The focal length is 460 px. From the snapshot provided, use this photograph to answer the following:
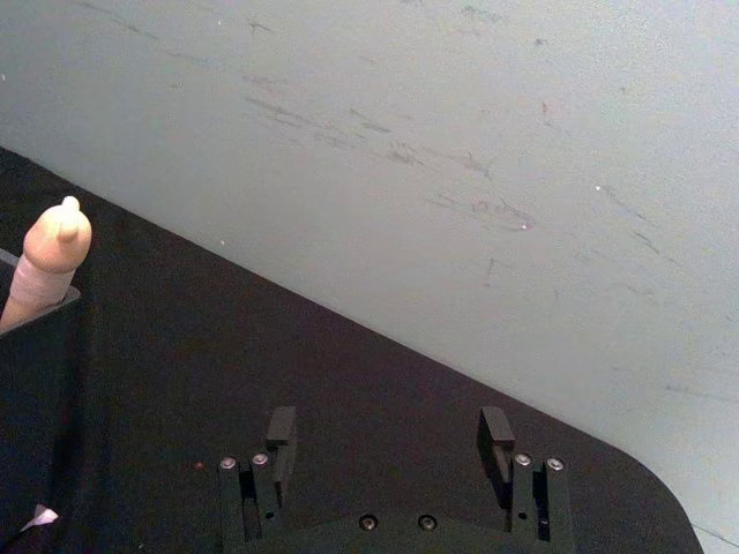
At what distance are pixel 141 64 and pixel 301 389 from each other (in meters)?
0.34

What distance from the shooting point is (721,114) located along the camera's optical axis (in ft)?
1.04

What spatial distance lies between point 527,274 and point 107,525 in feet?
1.12

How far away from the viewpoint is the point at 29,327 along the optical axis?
0.15m

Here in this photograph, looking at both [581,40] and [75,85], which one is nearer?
[581,40]

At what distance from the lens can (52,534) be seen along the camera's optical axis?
0.21 m

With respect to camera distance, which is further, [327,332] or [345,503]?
[327,332]

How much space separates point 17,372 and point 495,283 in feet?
1.13

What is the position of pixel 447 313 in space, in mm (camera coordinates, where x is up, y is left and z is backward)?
(-34, -75, -428)

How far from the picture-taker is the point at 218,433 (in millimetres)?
288

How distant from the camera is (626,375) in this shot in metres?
0.40

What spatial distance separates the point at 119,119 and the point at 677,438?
61.4cm

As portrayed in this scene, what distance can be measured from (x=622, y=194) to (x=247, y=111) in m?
0.33

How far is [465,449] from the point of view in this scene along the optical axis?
1.154 ft

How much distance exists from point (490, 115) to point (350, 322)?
222 mm

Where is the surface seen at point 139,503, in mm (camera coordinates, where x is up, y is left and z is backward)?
(-120, 120, -238)

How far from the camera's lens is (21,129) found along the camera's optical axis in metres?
0.49

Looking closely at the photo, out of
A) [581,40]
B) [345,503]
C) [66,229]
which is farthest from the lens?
[581,40]

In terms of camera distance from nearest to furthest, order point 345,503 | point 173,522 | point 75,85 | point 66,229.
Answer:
point 66,229, point 173,522, point 345,503, point 75,85

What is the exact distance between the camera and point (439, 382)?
1.342ft

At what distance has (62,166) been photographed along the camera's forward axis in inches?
19.34

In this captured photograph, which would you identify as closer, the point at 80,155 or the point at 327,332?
the point at 327,332

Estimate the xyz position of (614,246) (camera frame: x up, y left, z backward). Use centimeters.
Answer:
(2.5, -20.1, -36.7)
